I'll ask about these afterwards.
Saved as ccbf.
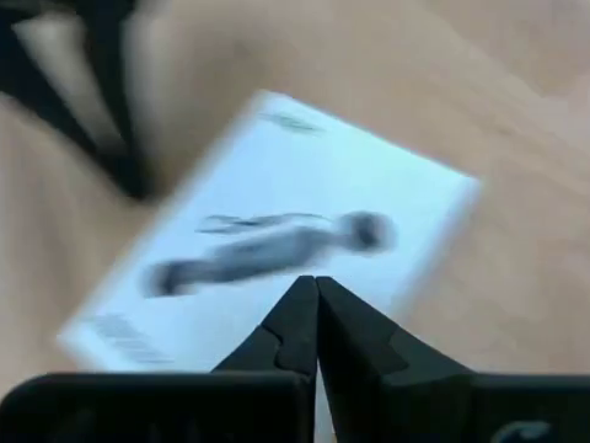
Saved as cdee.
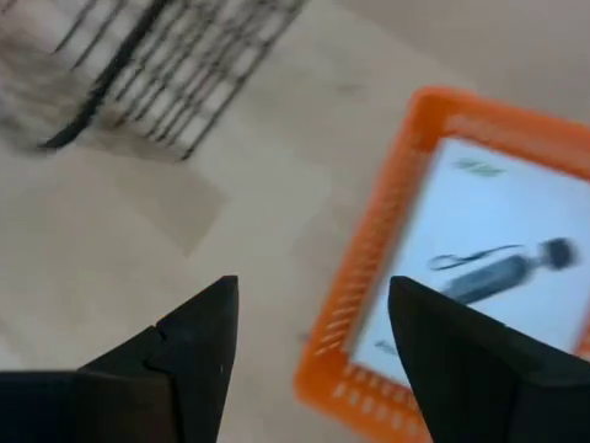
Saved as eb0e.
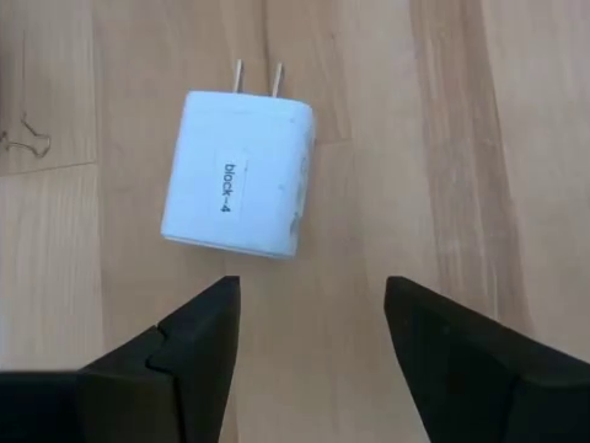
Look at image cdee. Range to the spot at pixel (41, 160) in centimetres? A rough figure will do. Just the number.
30
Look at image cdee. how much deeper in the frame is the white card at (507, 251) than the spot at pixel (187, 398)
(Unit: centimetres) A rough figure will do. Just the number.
12
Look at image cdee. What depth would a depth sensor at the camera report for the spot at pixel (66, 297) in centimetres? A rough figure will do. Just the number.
28
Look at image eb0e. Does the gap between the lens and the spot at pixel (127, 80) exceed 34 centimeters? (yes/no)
no
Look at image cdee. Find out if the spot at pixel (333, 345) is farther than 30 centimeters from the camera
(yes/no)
no
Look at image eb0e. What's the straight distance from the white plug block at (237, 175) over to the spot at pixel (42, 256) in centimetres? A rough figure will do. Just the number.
9
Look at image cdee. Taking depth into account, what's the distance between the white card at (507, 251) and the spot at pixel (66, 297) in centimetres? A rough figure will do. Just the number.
28
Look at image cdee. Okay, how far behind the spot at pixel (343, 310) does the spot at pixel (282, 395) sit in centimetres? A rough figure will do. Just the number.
4
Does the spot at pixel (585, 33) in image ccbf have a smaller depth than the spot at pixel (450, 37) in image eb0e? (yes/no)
no
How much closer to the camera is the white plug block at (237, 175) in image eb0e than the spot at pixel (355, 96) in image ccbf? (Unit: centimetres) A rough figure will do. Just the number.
6
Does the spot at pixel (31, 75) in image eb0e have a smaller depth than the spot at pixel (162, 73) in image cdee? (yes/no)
yes
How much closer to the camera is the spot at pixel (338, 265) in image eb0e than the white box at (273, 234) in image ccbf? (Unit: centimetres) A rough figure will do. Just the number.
2
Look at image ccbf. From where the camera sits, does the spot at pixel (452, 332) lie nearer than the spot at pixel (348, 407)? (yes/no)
no
